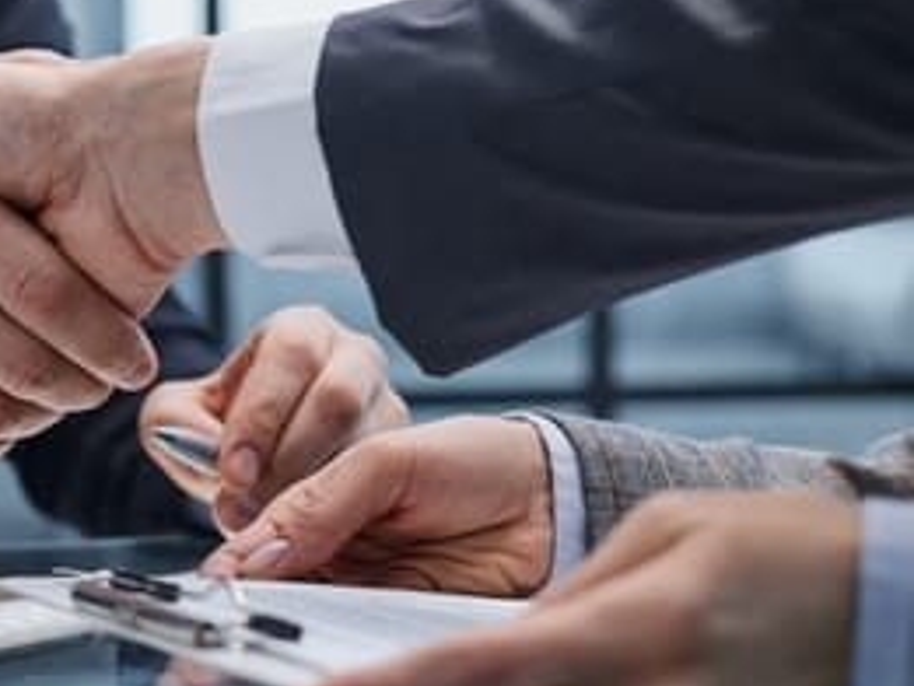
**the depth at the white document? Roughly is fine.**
about 1.3 m

